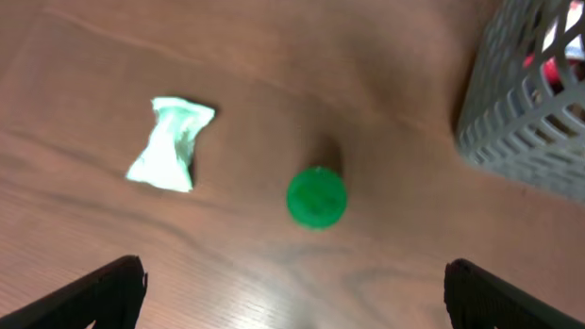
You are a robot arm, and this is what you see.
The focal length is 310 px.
Question: Any table in view? Write 1 for yes and 0 for no.
Answer: 1

Question: Depth estimate for the point at (510, 320), please.
Answer: 0.066 m

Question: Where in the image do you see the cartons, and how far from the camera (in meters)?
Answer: no cartons in this image

